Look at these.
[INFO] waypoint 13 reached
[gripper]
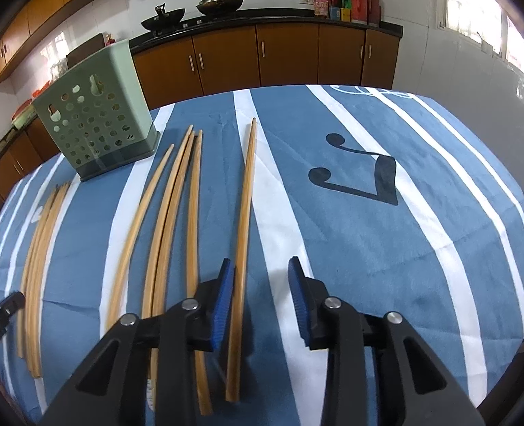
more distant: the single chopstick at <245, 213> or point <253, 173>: point <253, 173>
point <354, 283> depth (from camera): 118mm
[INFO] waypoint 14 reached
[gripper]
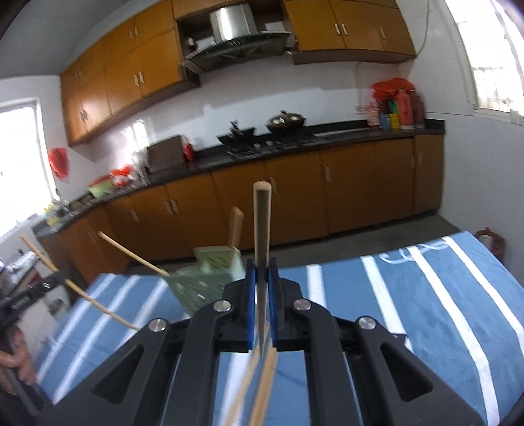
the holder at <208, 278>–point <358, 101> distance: 2017mm
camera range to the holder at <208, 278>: 298mm
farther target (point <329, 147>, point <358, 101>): point <358, 101>
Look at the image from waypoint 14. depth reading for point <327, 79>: 1571mm
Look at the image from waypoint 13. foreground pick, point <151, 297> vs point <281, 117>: point <151, 297>
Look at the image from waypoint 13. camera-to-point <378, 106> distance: 276mm
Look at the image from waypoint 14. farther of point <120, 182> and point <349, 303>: point <120, 182>
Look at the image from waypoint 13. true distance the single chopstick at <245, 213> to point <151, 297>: 90mm
